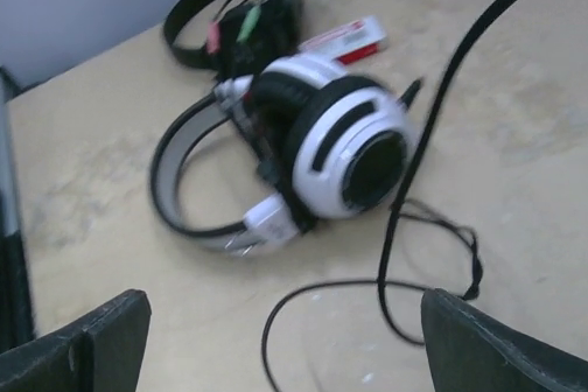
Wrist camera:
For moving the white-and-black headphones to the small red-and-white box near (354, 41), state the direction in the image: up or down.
Up
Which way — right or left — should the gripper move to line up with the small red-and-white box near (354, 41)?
Right
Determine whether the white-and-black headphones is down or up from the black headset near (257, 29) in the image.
Down
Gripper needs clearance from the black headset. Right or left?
Right
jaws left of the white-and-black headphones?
Yes
